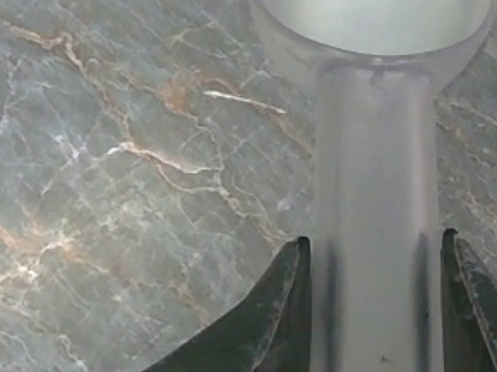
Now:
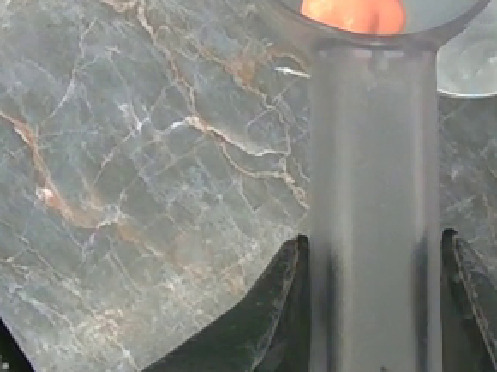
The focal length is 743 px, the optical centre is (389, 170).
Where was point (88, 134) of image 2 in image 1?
[25, 166]
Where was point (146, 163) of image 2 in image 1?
[86, 188]
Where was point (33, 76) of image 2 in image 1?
out of view
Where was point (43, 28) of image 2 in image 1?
out of view
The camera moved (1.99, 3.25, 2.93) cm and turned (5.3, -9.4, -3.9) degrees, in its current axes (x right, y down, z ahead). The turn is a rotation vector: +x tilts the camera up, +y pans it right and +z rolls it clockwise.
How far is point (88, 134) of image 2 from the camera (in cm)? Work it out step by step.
Match in image 1: (25, 166)
Lens distortion: small
With the camera's turn undone = (25, 166) rotated by (-5.3, 9.4, 3.9) degrees = (164, 214)
Disparity in y = 214 − 134 = 80 px
Pixels from centre = 214 − 170 = 44 px
Depth = (focal length × move down − pixels from centre × move ahead) ÷ disparity = (743 × 3.25 − 44 × 2.93) ÷ 80 = (2414.75 − 128.92) ÷ 80 = 2285.83 ÷ 80 = 28.6 cm
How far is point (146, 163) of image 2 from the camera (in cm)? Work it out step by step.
Match in image 1: (86, 188)
Lens distortion: small
With the camera's turn undone = (86, 188) rotated by (-5.3, 9.4, 3.9) degrees = (216, 239)
Disparity in y = 239 − 163 = 76 px
Pixels from centre = 239 − 170 = 69 px
Depth = (focal length × move down − pixels from centre × move ahead) ÷ disparity = (743 × 3.25 − 69 × 2.93) ÷ 76 = (2414.75 − 202.17) ÷ 76 = 2212.58 ÷ 76 = 29.1 cm
